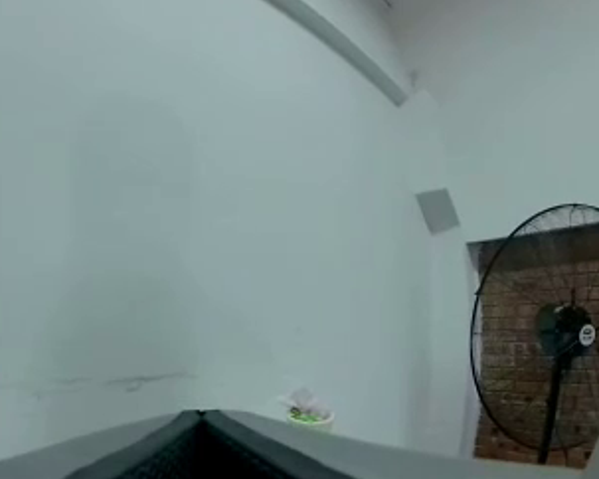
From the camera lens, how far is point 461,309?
135.8 cm

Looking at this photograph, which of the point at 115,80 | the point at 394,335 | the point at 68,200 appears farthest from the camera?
the point at 394,335

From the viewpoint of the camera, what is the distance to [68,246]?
1.102ft

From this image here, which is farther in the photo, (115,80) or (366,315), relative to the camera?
(366,315)

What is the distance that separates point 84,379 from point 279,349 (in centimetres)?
40.1

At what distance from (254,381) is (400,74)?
1.598 meters

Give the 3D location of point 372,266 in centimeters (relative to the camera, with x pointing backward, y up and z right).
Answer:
(-99.0, -8.2, 23.3)

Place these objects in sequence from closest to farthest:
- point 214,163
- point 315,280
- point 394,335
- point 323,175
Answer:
point 214,163, point 315,280, point 323,175, point 394,335

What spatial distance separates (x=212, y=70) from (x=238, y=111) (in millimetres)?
113

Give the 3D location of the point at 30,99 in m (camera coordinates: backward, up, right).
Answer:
(-0.316, 0.235, -0.389)

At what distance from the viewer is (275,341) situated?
2.026ft

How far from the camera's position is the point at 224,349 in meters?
0.514

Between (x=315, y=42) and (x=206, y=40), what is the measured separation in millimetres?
536

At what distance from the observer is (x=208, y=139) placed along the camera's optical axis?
57.2 centimetres

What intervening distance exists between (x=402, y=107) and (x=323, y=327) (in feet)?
4.123

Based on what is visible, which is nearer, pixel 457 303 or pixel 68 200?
pixel 68 200

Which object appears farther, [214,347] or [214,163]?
[214,163]

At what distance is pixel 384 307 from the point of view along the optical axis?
1.018 metres

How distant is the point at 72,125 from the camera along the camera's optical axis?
0.365 meters

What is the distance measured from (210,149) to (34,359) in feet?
1.603

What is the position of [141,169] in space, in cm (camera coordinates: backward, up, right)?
(-44.8, 12.5, -25.7)

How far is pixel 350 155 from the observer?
1008mm

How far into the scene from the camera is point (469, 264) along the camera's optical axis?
4.678 ft
